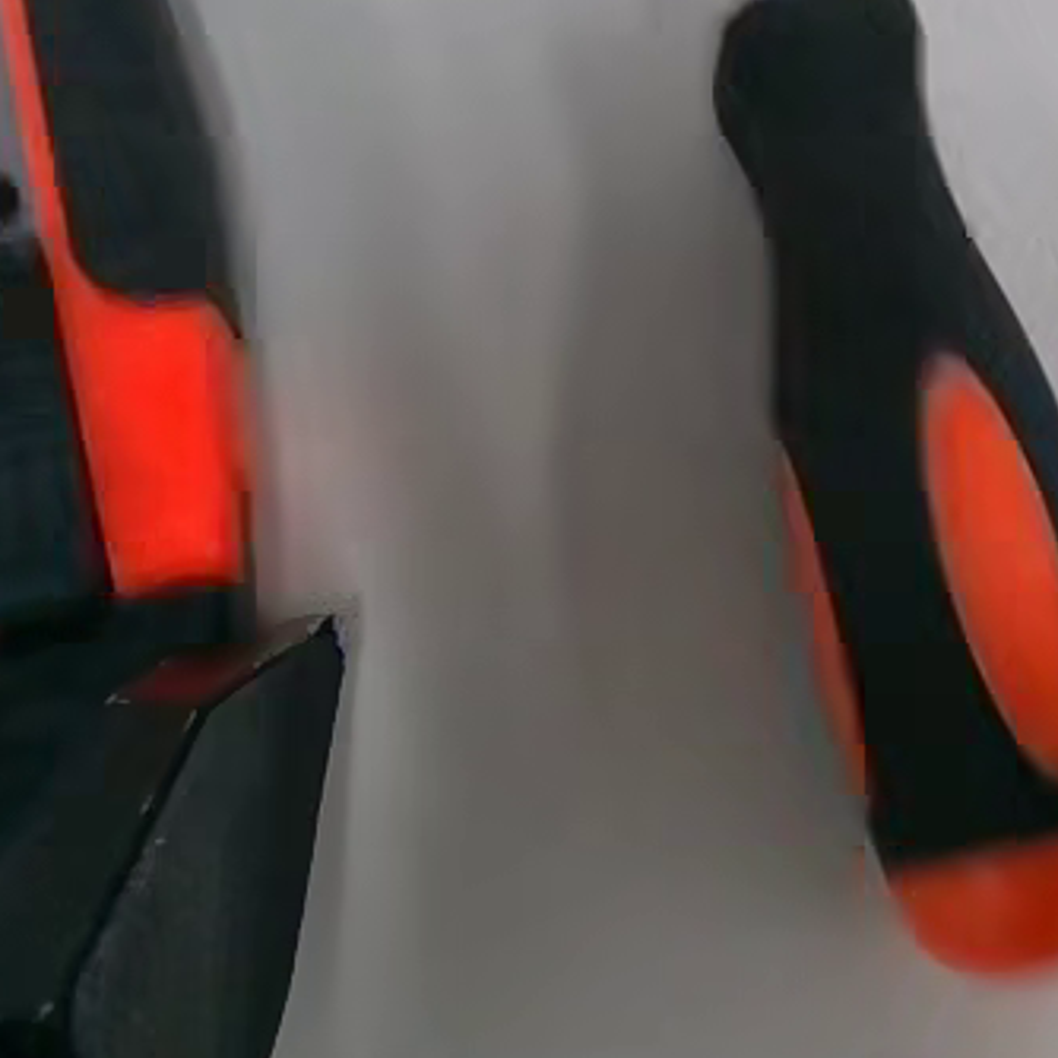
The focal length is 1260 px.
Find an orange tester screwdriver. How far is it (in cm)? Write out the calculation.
Pixel: (955, 559)
Edge pixels: (780, 425), (1035, 361)
Size in the image = √((1035 − 780)² + (425 − 361)²) = 263 px
Physical size ≈ 2.0 cm
Depth = focal length × physical size ÷ size in the image = 1260 × 2.0 ÷ 263 = 9.6 cm
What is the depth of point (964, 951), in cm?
9.0
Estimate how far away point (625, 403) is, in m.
0.111
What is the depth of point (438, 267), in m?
0.114
